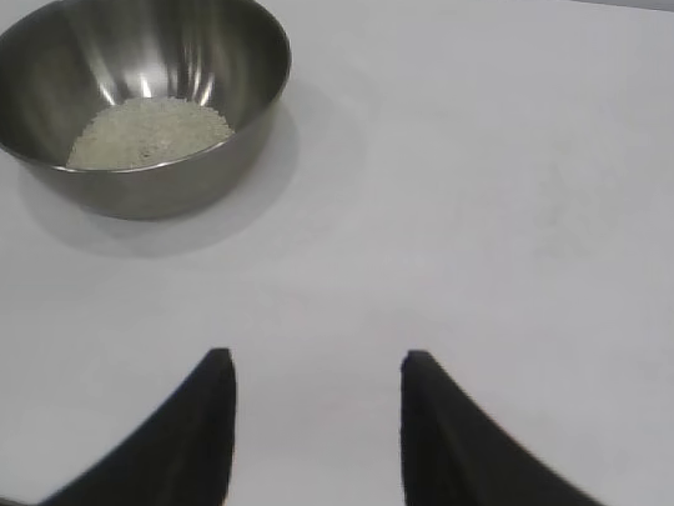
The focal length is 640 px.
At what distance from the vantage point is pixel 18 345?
1.159 feet

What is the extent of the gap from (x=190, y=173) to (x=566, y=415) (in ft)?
0.781

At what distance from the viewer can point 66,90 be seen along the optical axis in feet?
1.437

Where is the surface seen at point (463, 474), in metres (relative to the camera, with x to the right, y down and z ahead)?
(0.016, 0.028, 0.082)

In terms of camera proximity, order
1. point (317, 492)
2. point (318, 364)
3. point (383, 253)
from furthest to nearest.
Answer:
point (383, 253)
point (318, 364)
point (317, 492)

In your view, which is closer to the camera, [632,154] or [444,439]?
[444,439]

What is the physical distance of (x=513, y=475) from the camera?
81 mm

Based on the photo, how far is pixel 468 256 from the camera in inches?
15.50

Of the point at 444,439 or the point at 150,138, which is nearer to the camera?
the point at 444,439

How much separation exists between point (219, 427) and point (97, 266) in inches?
12.25

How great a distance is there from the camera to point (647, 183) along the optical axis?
1.423 ft

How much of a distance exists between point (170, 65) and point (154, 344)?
0.222 meters

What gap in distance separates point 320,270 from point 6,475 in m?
0.192

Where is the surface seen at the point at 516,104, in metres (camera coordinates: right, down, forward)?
(0.135, -0.112, 0.484)

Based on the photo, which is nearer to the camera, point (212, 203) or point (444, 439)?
point (444, 439)

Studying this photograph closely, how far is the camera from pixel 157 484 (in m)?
0.077

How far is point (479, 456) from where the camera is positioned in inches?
3.38

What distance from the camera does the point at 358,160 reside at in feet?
1.463

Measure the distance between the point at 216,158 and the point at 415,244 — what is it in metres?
0.132

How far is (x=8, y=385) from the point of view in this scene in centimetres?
33.9

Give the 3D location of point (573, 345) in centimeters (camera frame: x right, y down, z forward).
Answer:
(12.9, 5.0, 35.6)

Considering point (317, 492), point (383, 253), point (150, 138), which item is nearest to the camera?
point (317, 492)

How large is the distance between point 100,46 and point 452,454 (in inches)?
17.43
